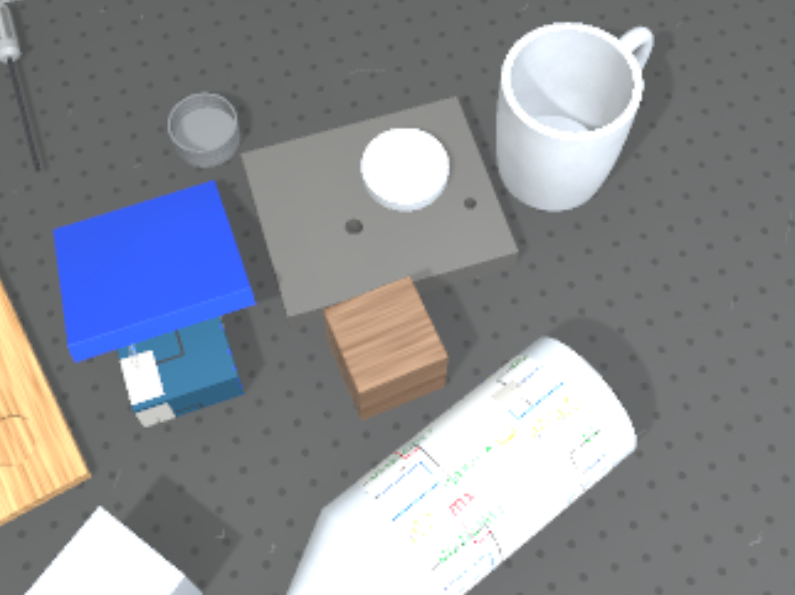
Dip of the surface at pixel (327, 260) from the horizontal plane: 0 degrees
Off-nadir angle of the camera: 23 degrees
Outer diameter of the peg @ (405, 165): 4.8 cm
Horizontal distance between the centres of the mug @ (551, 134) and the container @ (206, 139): 20.0 cm
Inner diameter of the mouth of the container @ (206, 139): 3.7 cm
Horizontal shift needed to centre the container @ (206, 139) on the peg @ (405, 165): 12.0 cm
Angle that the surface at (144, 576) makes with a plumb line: 90 degrees
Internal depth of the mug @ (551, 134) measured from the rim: 7.7 cm
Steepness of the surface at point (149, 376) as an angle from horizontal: 0 degrees
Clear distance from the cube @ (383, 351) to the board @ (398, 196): 0.8 cm
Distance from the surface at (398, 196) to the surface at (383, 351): 9.8 cm
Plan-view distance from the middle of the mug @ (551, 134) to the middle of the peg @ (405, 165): 8.5 cm
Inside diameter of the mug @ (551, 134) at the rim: 6.2 cm
